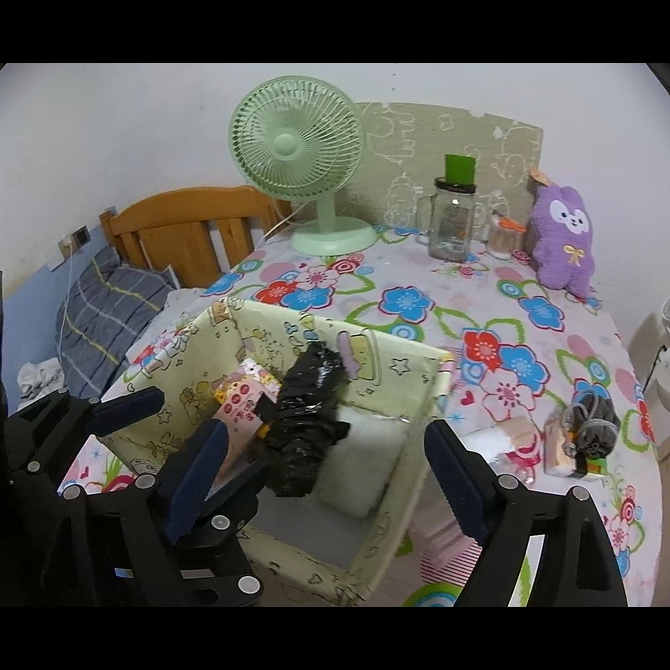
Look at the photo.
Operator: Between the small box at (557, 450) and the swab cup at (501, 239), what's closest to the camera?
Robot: the small box
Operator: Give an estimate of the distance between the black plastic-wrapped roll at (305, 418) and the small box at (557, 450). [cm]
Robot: 21.5 cm
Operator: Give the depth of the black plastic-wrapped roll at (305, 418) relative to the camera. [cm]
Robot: 18.1 cm
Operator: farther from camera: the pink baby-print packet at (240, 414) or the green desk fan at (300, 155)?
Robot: the green desk fan
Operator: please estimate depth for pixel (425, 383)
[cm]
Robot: 18.6 cm
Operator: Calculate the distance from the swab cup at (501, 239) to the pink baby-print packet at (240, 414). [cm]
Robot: 51.5 cm
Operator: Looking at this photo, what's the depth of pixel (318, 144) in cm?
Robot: 33.4 cm
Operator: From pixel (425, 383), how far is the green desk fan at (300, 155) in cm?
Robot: 34.9 cm
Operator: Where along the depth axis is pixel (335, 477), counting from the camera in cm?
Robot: 17.9 cm
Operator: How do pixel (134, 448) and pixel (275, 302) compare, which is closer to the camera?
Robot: pixel (134, 448)
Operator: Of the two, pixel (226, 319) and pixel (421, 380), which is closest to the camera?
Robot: pixel (421, 380)
